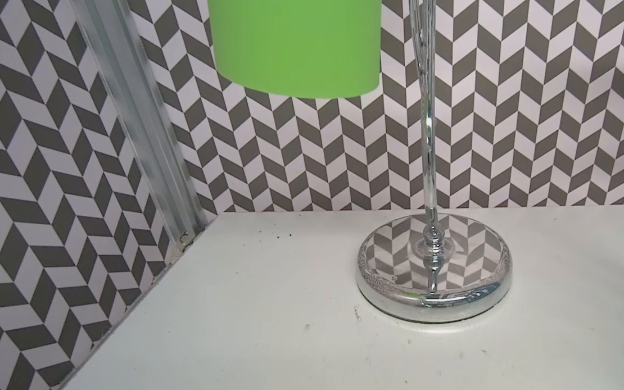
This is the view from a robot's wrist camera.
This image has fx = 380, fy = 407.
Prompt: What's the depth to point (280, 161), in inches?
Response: 19.1 inches or so.

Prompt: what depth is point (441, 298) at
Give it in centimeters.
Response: I'd say 27.4 centimeters.

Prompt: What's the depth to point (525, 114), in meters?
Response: About 0.384 meters.

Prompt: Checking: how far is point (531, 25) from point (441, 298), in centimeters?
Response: Somewhere around 27.2 centimeters.

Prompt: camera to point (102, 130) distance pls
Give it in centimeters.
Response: 45.0 centimeters or so.

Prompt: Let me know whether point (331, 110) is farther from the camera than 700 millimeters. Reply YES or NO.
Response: NO.

